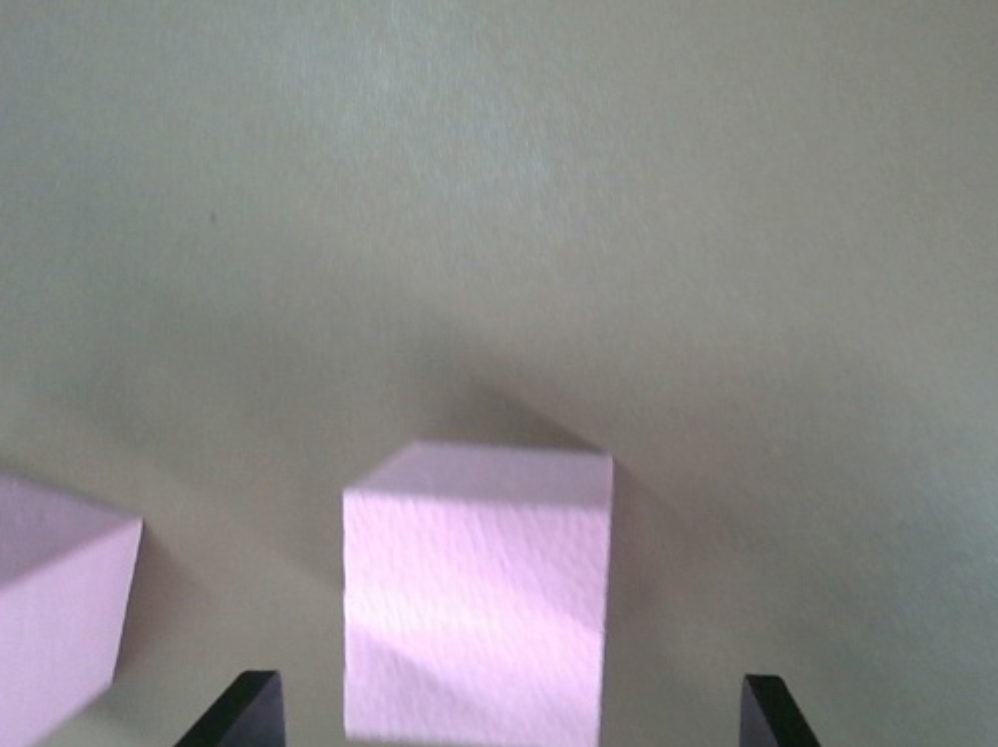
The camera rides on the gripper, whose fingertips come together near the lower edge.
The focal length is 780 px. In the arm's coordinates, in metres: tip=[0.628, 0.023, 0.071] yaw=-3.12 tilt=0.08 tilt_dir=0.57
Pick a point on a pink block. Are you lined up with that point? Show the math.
Pink block: at (21, 567)
Where the gripper would land: (519, 687)
Error right in the picture: about -0.132 m
Error up in the picture: about 0.023 m
Picture right, in the arm's axes = (cos(yaw), sin(yaw)) = (cos(-3.12), sin(-3.12)) = (-1.000, -0.022)
Picture up, in the arm's axes = (-sin(yaw), cos(yaw)) = (0.022, -1.000)
Move = error right * picture right + error up * picture up = -0.132 * (-1.000, -0.022) + 0.023 * (0.022, -1.000) = (0.133, -0.020) m
Target = tip + move = (0.628, 0.023) + (0.133, -0.020) = (0.761, 0.003) m
Distance to move = sqrt(0.133^2 + (-0.020)^2) = 0.134 m
Lined up (within 0.02 m)? 0.134 >= 0.02, so no
